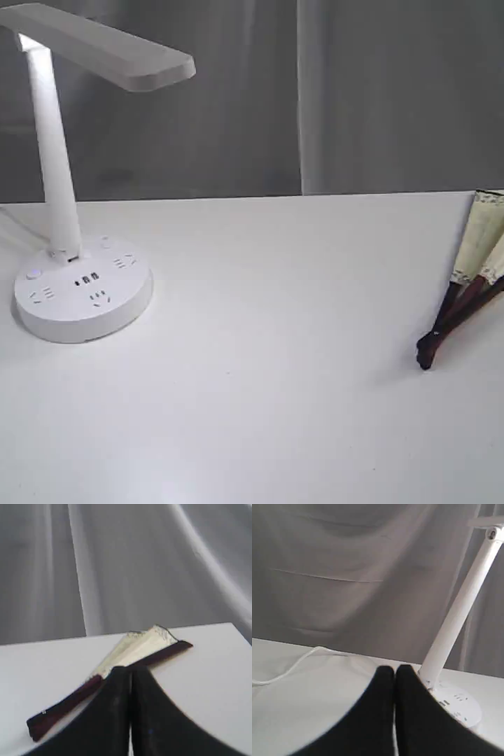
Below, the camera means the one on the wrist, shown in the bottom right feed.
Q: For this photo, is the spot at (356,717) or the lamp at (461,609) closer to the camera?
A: the spot at (356,717)
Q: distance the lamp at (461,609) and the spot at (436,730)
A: 16.4 in
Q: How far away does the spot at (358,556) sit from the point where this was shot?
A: 56.2 in
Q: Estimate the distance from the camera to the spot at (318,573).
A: 57.3 in
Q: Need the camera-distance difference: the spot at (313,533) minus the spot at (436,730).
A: 52.7 in
